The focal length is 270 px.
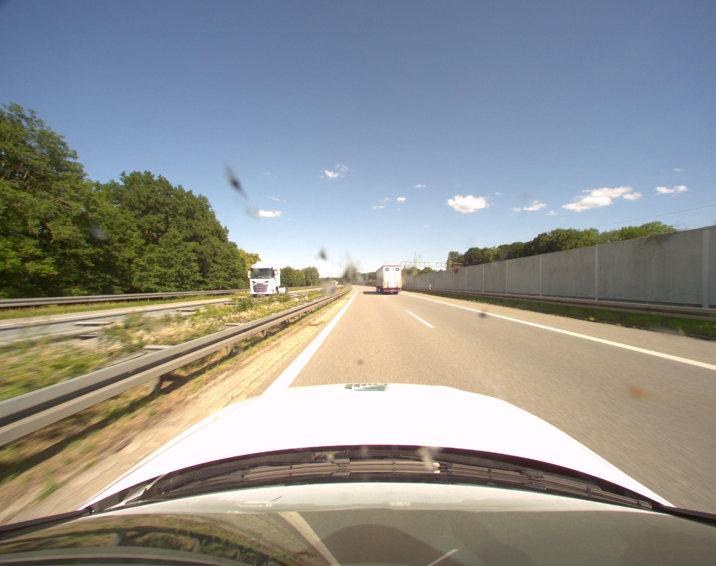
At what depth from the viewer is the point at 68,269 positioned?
116 feet

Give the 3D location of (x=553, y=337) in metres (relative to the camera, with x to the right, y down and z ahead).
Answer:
(5.26, 1.51, 7.37)

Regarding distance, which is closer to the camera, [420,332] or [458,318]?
[420,332]

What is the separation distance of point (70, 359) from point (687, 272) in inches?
607

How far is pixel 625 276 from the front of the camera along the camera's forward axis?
11.3 m

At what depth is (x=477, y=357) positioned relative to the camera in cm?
545

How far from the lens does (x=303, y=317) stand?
38.6ft

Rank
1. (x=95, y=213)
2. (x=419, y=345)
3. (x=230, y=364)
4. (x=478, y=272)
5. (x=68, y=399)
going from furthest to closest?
(x=95, y=213) > (x=478, y=272) > (x=419, y=345) > (x=230, y=364) > (x=68, y=399)

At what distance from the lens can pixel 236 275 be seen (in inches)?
2292

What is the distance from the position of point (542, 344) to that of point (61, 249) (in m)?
54.5

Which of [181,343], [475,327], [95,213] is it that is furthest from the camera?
[95,213]

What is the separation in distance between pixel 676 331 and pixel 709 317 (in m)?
0.95

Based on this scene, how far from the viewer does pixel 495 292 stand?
22.5 metres

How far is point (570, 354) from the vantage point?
5.56m

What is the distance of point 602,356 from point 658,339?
10.2ft

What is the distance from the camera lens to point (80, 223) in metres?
36.5

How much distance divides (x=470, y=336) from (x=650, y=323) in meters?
6.24

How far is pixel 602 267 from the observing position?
12429mm

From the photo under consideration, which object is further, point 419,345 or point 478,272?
point 478,272

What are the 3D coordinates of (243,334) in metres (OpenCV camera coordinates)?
(-2.37, 1.03, 5.29)

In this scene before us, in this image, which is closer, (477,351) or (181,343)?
(181,343)

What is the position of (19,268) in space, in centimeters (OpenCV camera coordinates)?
(-3463, -126, 2702)

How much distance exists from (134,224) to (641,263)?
61424mm
